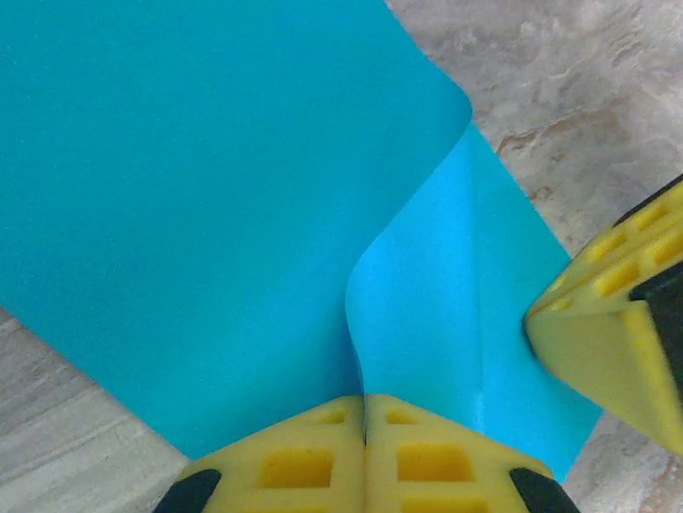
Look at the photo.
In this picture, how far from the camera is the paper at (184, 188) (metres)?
0.089 metres
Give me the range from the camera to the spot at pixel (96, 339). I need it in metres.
0.083 metres
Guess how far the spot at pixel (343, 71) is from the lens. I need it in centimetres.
10.2 centimetres
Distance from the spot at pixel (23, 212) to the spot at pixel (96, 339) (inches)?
1.0 inches
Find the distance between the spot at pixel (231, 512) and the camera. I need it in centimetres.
5.7 centimetres
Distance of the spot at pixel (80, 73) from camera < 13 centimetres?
yep
